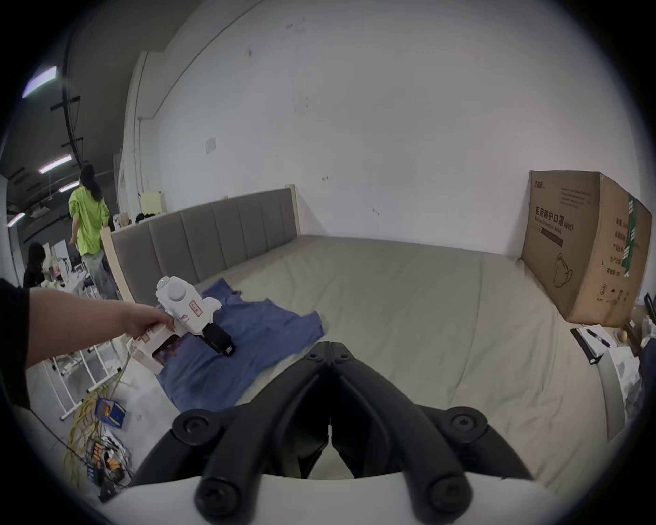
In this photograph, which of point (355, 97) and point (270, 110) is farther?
point (270, 110)

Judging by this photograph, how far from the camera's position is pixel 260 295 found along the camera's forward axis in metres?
0.660

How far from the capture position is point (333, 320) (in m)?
0.507

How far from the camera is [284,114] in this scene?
1137 millimetres

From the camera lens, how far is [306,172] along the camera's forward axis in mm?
1245

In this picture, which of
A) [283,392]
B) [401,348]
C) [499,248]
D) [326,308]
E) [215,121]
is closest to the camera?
[283,392]

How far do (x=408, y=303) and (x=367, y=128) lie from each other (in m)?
0.988

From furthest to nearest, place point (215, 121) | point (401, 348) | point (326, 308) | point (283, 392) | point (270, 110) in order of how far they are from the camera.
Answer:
point (215, 121) → point (270, 110) → point (326, 308) → point (401, 348) → point (283, 392)

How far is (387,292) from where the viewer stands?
61.1cm

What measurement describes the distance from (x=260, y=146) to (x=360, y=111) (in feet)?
2.840

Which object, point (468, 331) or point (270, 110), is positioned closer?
point (468, 331)

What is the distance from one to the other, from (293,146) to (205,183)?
1417mm

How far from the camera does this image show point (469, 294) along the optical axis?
531 mm

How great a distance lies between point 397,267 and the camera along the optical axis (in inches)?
30.26

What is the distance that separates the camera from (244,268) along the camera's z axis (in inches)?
35.55

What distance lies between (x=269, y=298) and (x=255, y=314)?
0.089 m

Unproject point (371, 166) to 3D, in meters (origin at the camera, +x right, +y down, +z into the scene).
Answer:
(0.257, -0.561, 1.030)

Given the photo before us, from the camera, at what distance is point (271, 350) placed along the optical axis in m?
0.417

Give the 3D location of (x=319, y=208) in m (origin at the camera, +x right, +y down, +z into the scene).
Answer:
(-0.058, -0.378, 1.312)

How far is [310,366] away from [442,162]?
44.22 inches

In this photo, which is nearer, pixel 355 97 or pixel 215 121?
pixel 355 97

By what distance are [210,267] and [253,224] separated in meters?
0.351

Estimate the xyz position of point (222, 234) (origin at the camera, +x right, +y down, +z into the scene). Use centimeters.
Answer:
(-52.7, -14.4, 88.0)
